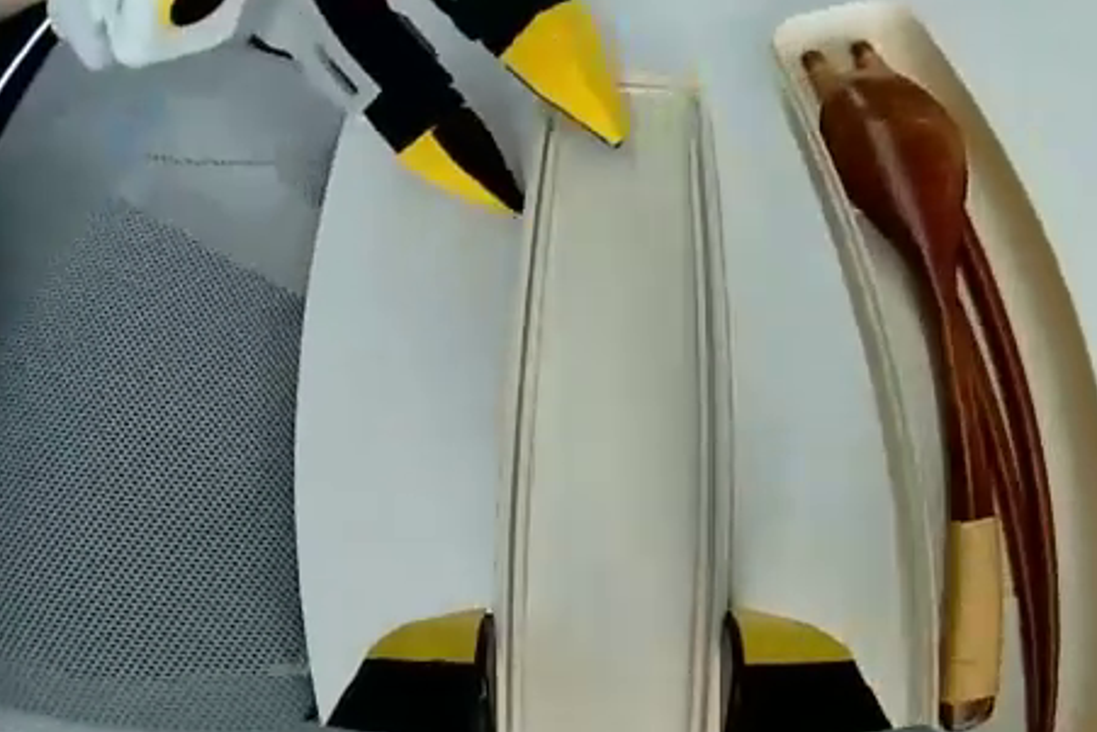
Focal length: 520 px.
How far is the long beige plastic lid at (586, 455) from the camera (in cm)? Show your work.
Real size ≈ 5.5 cm
Edges: (505, 452), (729, 461)
Size in pixels = √((729 - 505)² + (461 - 452)²) = 224 px
Depth = focal length · real size / size in pixels = 520 · 5.5 / 224 = 12.8 cm
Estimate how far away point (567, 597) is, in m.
0.121
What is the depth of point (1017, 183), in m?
0.087
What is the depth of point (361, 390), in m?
0.207
